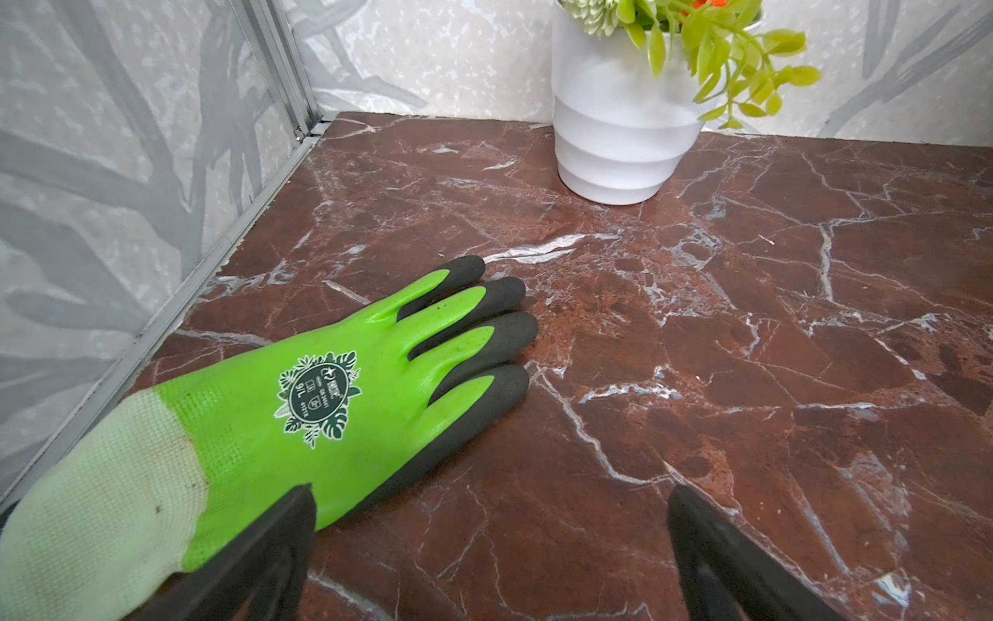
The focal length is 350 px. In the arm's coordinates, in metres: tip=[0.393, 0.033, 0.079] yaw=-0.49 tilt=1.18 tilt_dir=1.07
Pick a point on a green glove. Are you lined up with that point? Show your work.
Green glove: pixel (343, 408)
Spot straight below the gripper: (492, 549)
Gap right in the picture ≈ -0.071 m
Gap up in the picture ≈ 0.050 m
Picture right, in the arm's axes = (cos(yaw), sin(yaw)) = (cos(-0.49), sin(-0.49)) = (0.882, -0.471)
Picture up, in the arm's axes = (-sin(yaw), cos(yaw)) = (0.471, 0.882)
Move = gap right × picture right + gap up × picture up = -0.071 × (0.882, -0.471) + 0.050 × (0.471, 0.882) = (-0.039, 0.078) m
New position = tip + move = (0.393, 0.033) + (-0.039, 0.078) = (0.354, 0.111) m
Distance to move = √((-0.039)² + 0.078²) = 0.087 m
Lined up (within 0.02 m)? 0.087 ≥ 0.02, so no
